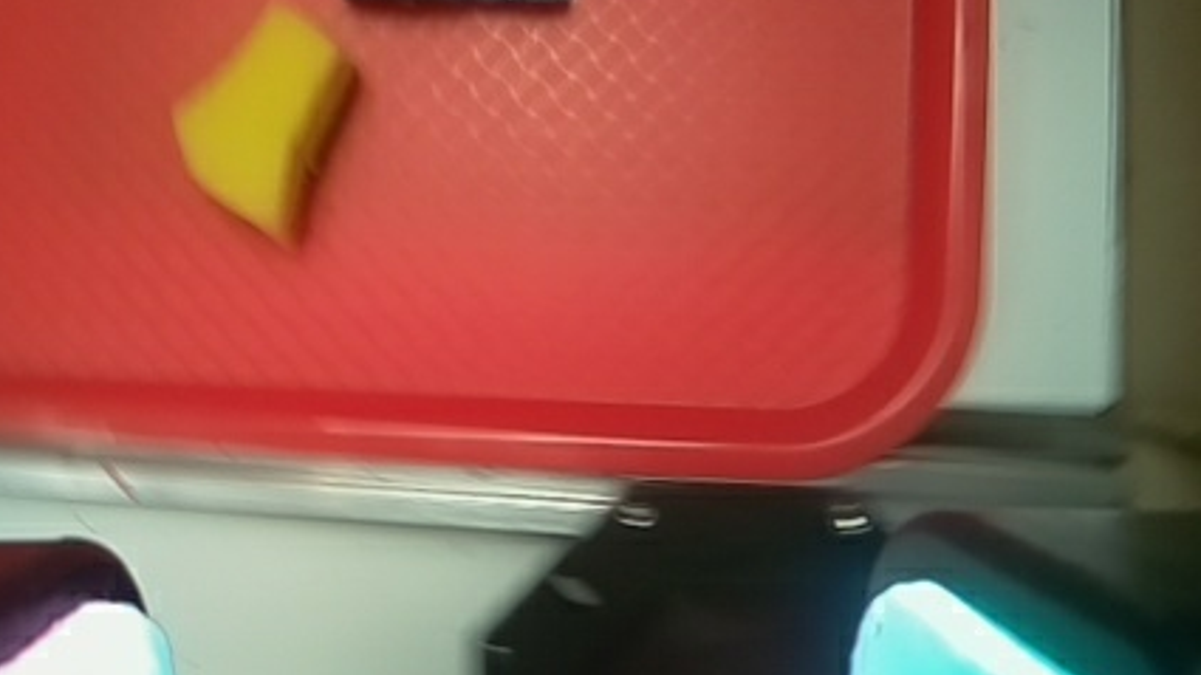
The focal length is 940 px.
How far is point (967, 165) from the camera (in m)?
0.253
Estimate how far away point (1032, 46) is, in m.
0.261
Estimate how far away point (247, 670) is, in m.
0.280
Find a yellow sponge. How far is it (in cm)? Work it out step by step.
Location: (272, 120)
Edge pixels: (214, 200), (344, 54)
Apparent size = sqrt((344 - 214)**2 + (200 - 54)**2) = 195 px
True size ~ 5.8 cm
Distance = focal length * true size / apparent size = 940 * 5.8 / 195 = 28.0 cm
